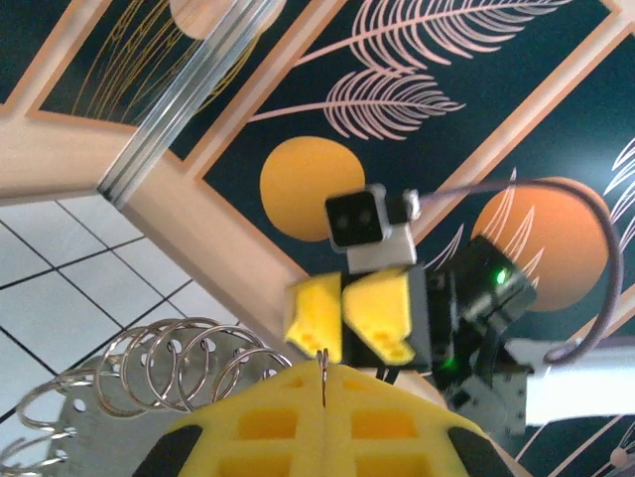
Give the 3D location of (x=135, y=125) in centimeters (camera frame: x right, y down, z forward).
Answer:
(-28.5, -18.2, 61.8)

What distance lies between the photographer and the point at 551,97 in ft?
1.978

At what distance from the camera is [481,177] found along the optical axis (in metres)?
0.637

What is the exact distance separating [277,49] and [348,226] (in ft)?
1.503

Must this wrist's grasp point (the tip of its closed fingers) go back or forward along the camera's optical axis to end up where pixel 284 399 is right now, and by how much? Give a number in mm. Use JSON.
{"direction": "back", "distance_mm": 21}

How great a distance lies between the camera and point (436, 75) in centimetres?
61.3

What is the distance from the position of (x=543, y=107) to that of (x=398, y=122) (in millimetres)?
224

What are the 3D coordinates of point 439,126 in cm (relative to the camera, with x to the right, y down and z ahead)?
(19.8, -18.3, 62.8)

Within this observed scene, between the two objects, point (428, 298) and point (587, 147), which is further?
point (587, 147)

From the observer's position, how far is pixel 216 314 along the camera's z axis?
0.595 m

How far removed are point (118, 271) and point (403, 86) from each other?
0.499 metres

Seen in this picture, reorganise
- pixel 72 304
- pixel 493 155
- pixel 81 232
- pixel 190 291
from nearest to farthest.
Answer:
1. pixel 72 304
2. pixel 81 232
3. pixel 190 291
4. pixel 493 155

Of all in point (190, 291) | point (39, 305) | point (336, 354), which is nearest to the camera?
point (336, 354)

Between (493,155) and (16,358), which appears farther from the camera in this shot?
(493,155)

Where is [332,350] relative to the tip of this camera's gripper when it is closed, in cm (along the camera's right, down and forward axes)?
(0.9, 3.3, 14.8)

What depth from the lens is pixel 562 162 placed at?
24.43 inches

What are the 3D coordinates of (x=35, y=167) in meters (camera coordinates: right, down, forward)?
(-0.351, -0.092, 0.487)

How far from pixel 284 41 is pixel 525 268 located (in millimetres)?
547

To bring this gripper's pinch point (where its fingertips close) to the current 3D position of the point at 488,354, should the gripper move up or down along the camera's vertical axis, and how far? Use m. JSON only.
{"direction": "down", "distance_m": 0.058}

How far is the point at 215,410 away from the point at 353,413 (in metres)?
0.025

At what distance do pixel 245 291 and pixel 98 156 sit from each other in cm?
32.4

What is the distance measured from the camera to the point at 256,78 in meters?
0.638

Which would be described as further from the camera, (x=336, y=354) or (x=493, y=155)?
(x=493, y=155)

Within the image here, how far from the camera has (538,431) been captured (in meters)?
0.711

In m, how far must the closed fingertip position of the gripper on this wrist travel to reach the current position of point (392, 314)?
0.115

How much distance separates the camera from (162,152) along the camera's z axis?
673mm

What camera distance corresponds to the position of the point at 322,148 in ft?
2.141
